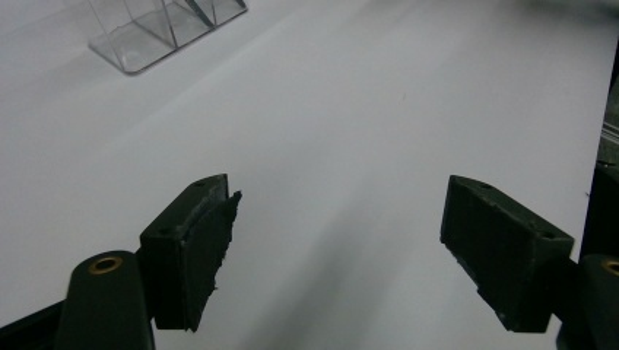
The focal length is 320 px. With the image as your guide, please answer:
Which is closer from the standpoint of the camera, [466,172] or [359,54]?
[466,172]

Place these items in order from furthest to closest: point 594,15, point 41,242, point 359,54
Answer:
1. point 594,15
2. point 359,54
3. point 41,242

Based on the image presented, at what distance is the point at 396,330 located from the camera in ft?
0.506

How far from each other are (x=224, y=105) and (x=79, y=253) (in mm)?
124

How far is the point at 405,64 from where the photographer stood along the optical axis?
26.7 cm

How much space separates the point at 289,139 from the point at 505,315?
0.162 metres

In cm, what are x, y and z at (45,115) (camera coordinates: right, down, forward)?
(-17.4, -3.9, 20.7)

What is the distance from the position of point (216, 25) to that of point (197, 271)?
0.250m

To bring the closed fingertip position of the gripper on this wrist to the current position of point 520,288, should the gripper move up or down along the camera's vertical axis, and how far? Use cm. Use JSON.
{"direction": "down", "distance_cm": 1.8}

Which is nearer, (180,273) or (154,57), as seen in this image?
(180,273)

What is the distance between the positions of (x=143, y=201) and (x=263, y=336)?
100mm

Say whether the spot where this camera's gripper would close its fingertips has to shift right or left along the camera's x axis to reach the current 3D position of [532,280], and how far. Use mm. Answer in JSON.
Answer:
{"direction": "right", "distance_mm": 39}

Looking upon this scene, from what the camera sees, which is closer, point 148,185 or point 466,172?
point 148,185

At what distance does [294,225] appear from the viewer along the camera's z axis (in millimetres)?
181

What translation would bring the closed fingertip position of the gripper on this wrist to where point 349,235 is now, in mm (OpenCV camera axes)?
(13, 27, 66)

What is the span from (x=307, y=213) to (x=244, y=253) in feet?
0.137

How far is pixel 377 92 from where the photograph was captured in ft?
0.805

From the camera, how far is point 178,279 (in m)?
0.069

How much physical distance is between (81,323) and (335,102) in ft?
0.684

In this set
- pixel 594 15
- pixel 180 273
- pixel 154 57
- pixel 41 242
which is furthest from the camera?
pixel 594 15

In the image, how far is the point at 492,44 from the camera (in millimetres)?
294

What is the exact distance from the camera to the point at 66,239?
165 mm

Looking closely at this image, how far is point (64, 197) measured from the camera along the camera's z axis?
17.8cm

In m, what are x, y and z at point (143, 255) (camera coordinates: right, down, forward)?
(-0.036, 0.018, 0.069)

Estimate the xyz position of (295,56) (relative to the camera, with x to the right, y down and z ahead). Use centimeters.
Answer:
(-1.2, -9.8, 26.1)

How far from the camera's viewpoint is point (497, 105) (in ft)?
0.820

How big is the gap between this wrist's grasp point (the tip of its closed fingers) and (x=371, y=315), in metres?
0.079
